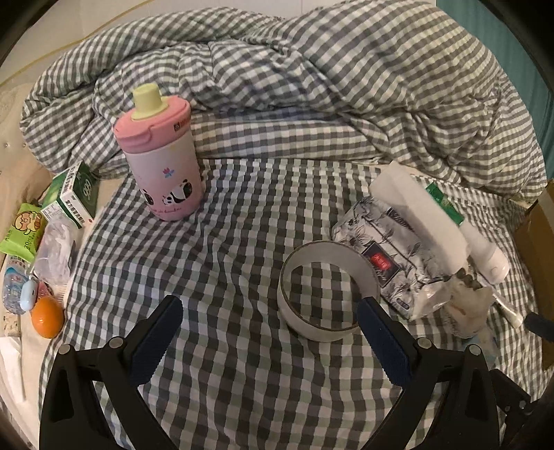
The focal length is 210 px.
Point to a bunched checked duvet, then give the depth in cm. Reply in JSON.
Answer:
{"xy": [346, 86], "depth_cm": 19.5}

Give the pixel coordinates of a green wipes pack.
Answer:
(24, 228)

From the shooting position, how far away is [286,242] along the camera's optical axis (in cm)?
21.0

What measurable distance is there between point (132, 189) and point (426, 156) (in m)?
0.467

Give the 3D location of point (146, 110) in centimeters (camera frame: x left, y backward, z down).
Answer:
(11.3, -14.8, -11.7)

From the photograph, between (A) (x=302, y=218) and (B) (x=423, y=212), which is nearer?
(B) (x=423, y=212)

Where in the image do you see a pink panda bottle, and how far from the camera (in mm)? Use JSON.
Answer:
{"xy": [163, 155], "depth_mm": 175}

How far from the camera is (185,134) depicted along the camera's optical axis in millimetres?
180

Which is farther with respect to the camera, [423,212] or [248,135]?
[248,135]

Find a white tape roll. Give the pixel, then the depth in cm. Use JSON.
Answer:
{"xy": [301, 322], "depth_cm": 13.7}

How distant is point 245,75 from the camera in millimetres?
197

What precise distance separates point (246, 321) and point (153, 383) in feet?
0.330

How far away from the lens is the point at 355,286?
0.179m

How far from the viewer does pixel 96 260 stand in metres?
0.197

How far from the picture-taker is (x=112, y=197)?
259mm

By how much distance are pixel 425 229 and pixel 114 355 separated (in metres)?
0.210

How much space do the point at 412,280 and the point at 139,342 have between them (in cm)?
19.5

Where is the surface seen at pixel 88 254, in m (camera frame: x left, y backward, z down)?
(0.232, -0.202, 0.022)

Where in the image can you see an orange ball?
(47, 316)

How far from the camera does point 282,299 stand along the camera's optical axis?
0.502 ft

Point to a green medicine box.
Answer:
[76,194]

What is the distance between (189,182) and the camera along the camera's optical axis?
8.86 inches

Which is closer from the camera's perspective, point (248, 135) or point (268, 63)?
point (268, 63)
